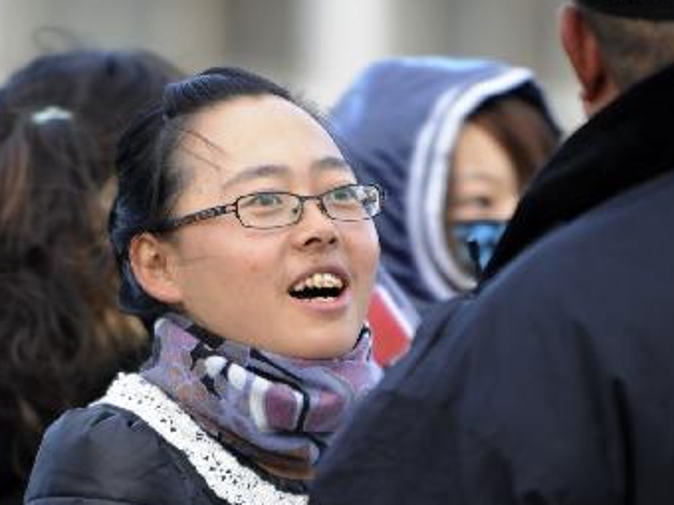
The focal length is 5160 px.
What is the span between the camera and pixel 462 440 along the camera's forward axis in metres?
4.44

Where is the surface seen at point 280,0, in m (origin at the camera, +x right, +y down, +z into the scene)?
(-0.86, -3.84, 78.85)

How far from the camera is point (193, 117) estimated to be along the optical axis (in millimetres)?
7119

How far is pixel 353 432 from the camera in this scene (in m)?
4.57

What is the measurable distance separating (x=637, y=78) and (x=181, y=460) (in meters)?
2.00

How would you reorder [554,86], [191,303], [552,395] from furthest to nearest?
[554,86] > [191,303] > [552,395]

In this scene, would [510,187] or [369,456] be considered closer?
[369,456]

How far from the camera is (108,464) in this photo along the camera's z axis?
6.62m

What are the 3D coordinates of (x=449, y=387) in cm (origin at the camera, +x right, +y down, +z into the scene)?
(10, 12, 449)

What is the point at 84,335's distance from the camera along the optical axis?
8.15 m

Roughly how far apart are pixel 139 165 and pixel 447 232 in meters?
2.70

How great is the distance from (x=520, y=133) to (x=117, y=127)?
168cm

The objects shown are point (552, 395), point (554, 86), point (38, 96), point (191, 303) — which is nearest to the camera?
point (552, 395)

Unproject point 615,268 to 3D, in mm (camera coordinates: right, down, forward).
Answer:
(246, 14, 4552)

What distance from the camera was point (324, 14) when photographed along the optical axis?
257 feet

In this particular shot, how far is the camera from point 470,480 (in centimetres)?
443

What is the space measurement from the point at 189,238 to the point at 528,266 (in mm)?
2435

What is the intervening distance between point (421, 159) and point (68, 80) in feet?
4.16

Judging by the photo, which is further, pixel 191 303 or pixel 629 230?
pixel 191 303

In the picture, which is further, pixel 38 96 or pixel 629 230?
pixel 38 96

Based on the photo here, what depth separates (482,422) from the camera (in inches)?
175

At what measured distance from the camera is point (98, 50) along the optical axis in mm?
9087

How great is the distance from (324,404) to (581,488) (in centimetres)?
240
